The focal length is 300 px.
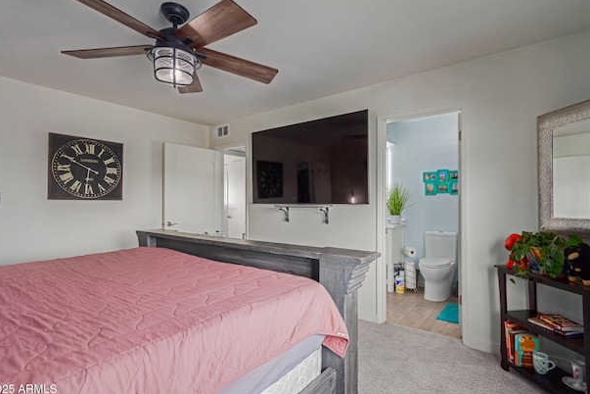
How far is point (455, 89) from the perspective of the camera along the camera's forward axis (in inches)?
98.8

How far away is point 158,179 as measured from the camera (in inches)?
155

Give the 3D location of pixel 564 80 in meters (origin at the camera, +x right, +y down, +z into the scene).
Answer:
(1.89, -0.82, 2.05)

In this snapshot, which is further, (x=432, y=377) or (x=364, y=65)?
(x=364, y=65)

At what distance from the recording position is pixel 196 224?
421 cm

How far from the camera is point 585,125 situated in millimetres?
1835

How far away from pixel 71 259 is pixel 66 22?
1.54 meters

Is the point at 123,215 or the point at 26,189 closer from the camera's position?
the point at 26,189

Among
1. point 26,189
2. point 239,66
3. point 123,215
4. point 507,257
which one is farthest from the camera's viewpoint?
point 123,215

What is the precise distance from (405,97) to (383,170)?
0.71 meters

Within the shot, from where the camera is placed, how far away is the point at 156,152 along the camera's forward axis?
390 centimetres

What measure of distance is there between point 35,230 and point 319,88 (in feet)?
10.4

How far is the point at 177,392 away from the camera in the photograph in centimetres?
80

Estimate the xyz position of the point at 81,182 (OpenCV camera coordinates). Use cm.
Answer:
(-231, -15, 325)

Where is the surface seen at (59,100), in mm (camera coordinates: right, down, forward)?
(-2438, -997, 3108)

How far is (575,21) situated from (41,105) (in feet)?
14.7

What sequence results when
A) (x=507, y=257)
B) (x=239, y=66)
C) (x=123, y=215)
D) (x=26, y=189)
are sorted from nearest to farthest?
(x=239, y=66)
(x=507, y=257)
(x=26, y=189)
(x=123, y=215)

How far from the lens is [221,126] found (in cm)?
443

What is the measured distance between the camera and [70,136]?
3176 mm

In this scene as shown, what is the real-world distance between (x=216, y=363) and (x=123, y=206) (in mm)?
3260

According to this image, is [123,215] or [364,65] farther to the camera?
[123,215]

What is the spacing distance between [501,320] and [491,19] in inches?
80.9

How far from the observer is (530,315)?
2045mm
